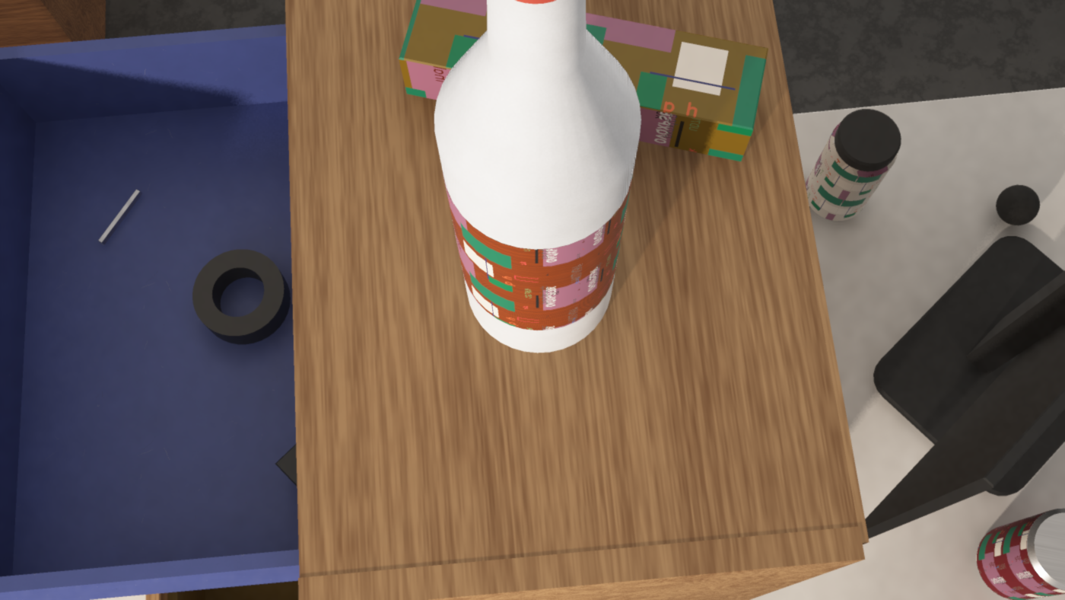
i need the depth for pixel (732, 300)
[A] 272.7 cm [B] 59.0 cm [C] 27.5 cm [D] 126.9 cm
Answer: [B] 59.0 cm
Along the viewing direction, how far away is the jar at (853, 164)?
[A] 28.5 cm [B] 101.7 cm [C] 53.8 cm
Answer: [B] 101.7 cm
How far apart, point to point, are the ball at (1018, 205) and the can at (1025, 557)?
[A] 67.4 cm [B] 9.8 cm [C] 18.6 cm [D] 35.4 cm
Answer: [D] 35.4 cm
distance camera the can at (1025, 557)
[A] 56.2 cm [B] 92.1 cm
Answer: [B] 92.1 cm
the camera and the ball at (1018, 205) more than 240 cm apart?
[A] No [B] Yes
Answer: [A] No
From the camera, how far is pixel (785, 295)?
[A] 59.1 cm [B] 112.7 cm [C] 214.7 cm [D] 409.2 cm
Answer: [A] 59.1 cm
